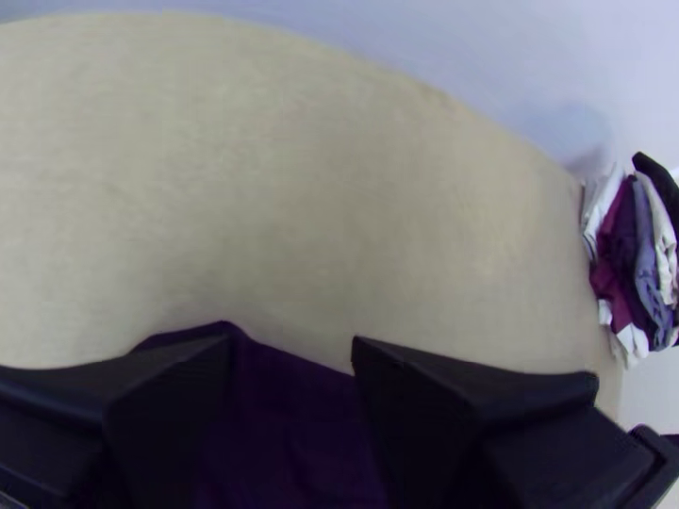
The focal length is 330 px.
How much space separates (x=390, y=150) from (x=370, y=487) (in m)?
0.223

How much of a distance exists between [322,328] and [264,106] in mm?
139

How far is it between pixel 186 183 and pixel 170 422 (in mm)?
129

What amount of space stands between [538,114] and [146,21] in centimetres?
52.4

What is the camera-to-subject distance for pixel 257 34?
0.652 ft

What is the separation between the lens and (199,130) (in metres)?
0.162

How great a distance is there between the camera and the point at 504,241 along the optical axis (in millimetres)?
272

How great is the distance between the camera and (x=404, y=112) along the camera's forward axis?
0.805 feet

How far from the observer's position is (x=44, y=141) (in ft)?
0.380

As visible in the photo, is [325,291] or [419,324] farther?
[419,324]

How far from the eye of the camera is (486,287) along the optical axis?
0.805ft

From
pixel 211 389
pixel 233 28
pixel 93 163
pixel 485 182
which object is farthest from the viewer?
pixel 485 182

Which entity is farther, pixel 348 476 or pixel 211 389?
pixel 348 476

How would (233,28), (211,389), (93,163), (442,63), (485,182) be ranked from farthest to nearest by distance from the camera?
(442,63) → (485,182) → (233,28) → (93,163) → (211,389)

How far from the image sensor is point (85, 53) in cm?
13.3

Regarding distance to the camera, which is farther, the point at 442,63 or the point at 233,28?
the point at 442,63

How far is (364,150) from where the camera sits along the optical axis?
0.214m

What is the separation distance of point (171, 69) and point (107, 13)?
92 mm

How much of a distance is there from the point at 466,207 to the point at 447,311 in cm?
9.0

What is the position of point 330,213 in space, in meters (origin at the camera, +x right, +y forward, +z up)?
(-0.005, 0.189, 0.024)

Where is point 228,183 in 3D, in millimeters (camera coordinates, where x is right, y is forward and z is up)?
(-58, 164, 39)

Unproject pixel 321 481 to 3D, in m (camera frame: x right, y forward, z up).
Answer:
(-0.005, 0.144, -0.121)

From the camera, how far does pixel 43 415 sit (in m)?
0.031
